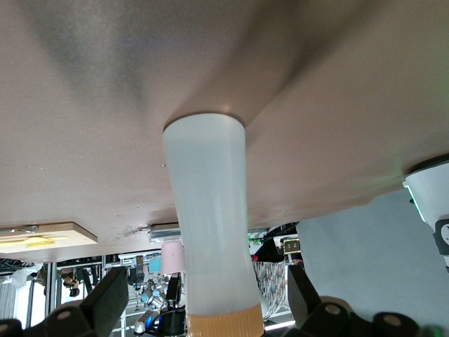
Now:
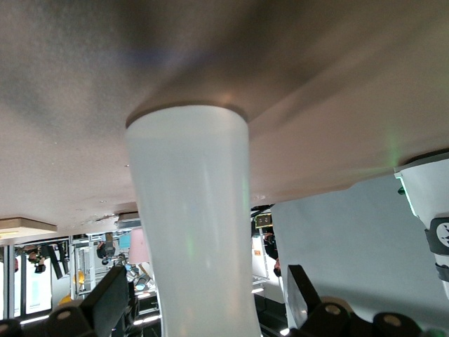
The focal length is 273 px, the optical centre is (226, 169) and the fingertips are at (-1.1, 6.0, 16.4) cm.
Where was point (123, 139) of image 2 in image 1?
[160, 140]
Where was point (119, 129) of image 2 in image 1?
[158, 132]
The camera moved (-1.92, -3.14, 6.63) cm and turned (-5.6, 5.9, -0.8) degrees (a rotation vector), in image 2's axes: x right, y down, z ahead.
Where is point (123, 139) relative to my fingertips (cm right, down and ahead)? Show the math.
Same point in image 1: (160, 140)
Lens distortion: small
Corrected for the turn = (160, 140) rotated by (5.6, -5.9, 0.8) degrees = (129, 110)
Parallax in y = 110 - 139 = -29 px
Pixels from centre = 110 - 169 = -59 px
Depth = (focal length * move down - pixels from centre * move ahead) / parallax = (273 * (-3.14) - (-59) * 6.63) / (-29) = (-857.22 - (-391.17)) / (-29) = -466.05 / (-29) = 16.1 cm
Right of the camera = (x - centre x) * depth / focal length = (123 - 226) * 16.1 / 273 = -6.1 cm
Down from the camera = (y - centre y) * depth / focal length = (139 - 169) * 16.1 / 273 = -1.8 cm
From the fingertips = (right, down, depth) - fingertips = (-6.1, -1.8, 16.1) - (-1.1, 6.0, 16.4) = (-5.0, -7.8, -0.3) cm
Is that point where the fingertips would close? no
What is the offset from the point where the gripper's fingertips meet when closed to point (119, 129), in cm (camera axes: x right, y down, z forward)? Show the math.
Same point in image 1: (158, 132)
Lens distortion: small
Corrected for the turn = (158, 132) rotated by (5.6, -5.9, 0.8) degrees = (126, 101)
Parallax in y = 101 - 129 = -28 px
Pixels from centre = 101 - 169 = -68 px
Depth = (focal length * move down - pixels from centre * move ahead) / parallax = (273 * (-3.14) - (-68) * 6.63) / (-28) = (-857.22 - (-450.84)) / (-28) = -406.38 / (-28) = 14.5 cm
Right of the camera = (x - centre x) * depth / focal length = (119 - 226) * 14.5 / 273 = -5.7 cm
Down from the camera = (y - centre y) * depth / focal length = (129 - 169) * 14.5 / 273 = -2.1 cm
From the fingertips = (right, down, depth) - fingertips = (-5.7, -2.1, 14.5) - (-1.1, 6.0, 16.4) = (-4.6, -8.1, -1.9) cm
Is that point where the fingertips would close? no
